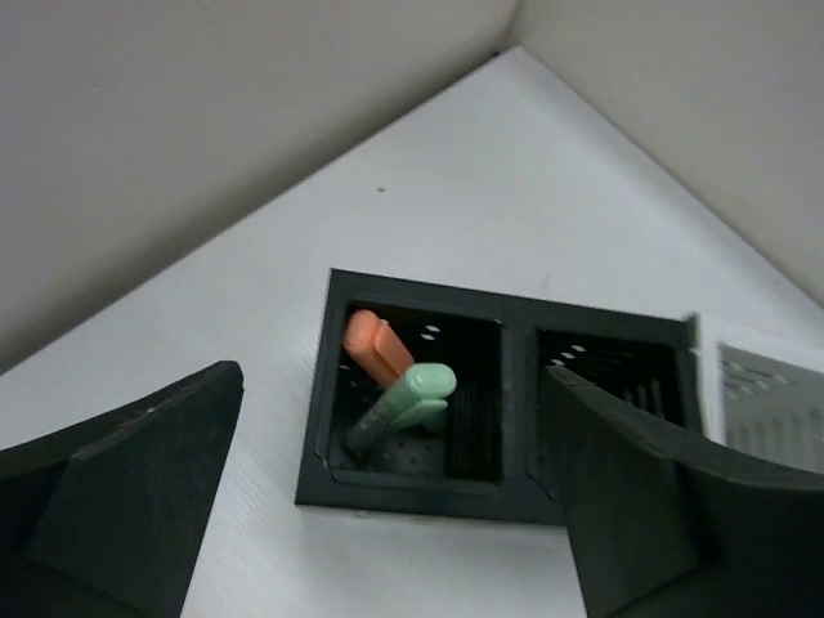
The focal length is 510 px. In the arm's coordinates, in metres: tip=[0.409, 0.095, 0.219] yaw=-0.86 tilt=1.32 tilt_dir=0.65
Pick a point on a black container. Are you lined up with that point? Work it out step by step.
Black container: at (484, 469)
Where the gripper would land, going straight down: (333, 469)
Error right in the picture ~ 0.065 m
Error up in the picture ~ -0.011 m
Picture right, in the arm's axes = (cos(yaw), sin(yaw)) = (cos(-0.86), sin(-0.86)) = (0.652, -0.758)
Picture up, in the arm's axes = (-sin(yaw), cos(yaw)) = (0.758, 0.652)
Move = error right * picture right + error up * picture up = 0.065 * (0.652, -0.758) + (-0.011) * (0.758, 0.652) = (0.034, -0.056) m
Target = tip + move = (0.409, 0.095) + (0.034, -0.056) = (0.443, 0.039) m
Distance to move = sqrt(0.034**2 + (-0.056)**2) = 0.066 m
Lined up (within 0.02 m)? 0.066 >= 0.02, so no
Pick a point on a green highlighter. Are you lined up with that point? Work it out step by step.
Green highlighter: at (416, 398)
Where the gripper would land, going straight down: (333, 469)
Error right in the picture ~ 0.023 m
Error up in the picture ~ 0.011 m
Picture right, in the arm's axes = (cos(yaw), sin(yaw)) = (cos(-0.86), sin(-0.86)) = (0.652, -0.758)
Picture up, in the arm's axes = (-sin(yaw), cos(yaw)) = (0.758, 0.652)
Move = error right * picture right + error up * picture up = 0.023 * (0.652, -0.758) + 0.011 * (0.758, 0.652) = (0.023, -0.010) m
Target = tip + move = (0.409, 0.095) + (0.023, -0.010) = (0.432, 0.085) m
Distance to move = sqrt(0.023**2 + (-0.010)**2) = 0.025 m
Lined up (within 0.02 m)? 0.025 >= 0.02, so no
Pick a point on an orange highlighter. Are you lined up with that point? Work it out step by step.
Orange highlighter: at (374, 344)
Where the gripper would land, going straight down: (333, 469)
Error right in the picture ~ 0.006 m
Error up in the picture ~ 0.037 m
Picture right, in the arm's axes = (cos(yaw), sin(yaw)) = (cos(-0.86), sin(-0.86)) = (0.652, -0.758)
Picture up, in the arm's axes = (-sin(yaw), cos(yaw)) = (0.758, 0.652)
Move = error right * picture right + error up * picture up = 0.006 * (0.652, -0.758) + 0.037 * (0.758, 0.652) = (0.032, 0.020) m
Target = tip + move = (0.409, 0.095) + (0.032, 0.020) = (0.441, 0.115) m
Distance to move = sqrt(0.032**2 + 0.020**2) = 0.038 m
Lined up (within 0.02 m)? 0.038 >= 0.02, so no
